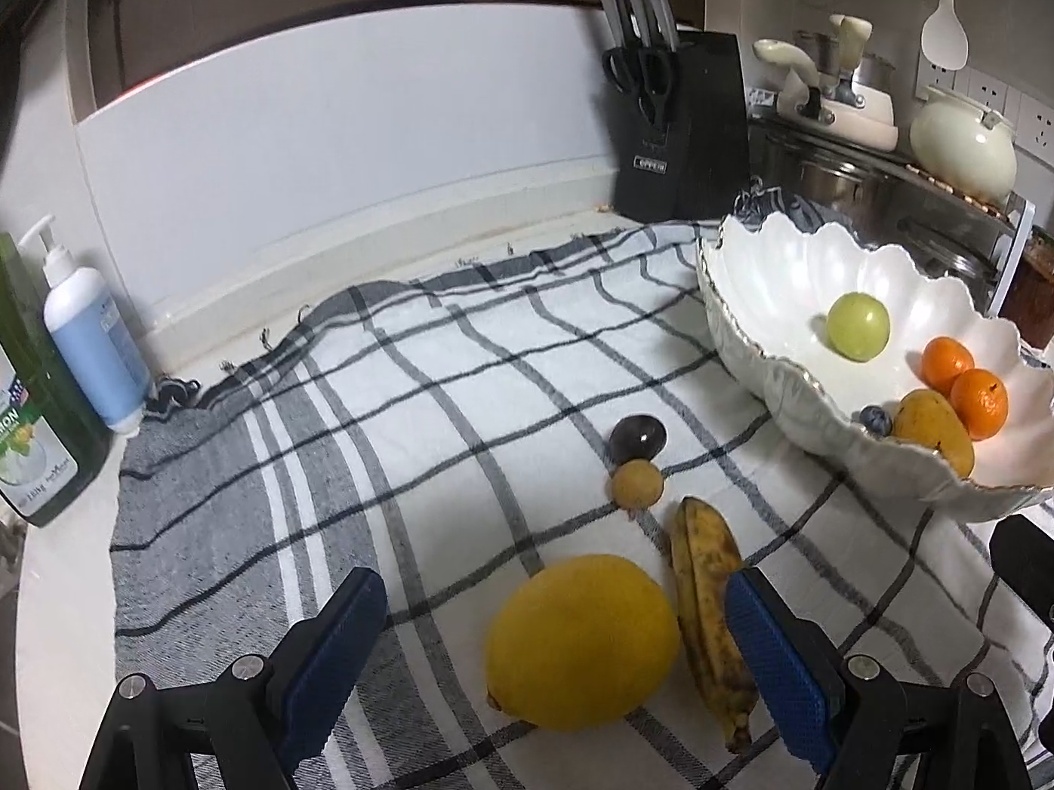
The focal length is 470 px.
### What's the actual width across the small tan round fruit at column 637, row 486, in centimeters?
From the image, the width of the small tan round fruit at column 637, row 486 is estimated at 2.2 centimetres.

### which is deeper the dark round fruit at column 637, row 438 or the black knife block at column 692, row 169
Of the dark round fruit at column 637, row 438 and the black knife block at column 692, row 169, the one sitting further away is the black knife block.

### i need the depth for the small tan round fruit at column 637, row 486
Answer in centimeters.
Relative to the camera, the small tan round fruit at column 637, row 486 sits at a depth of 19.6 centimetres.

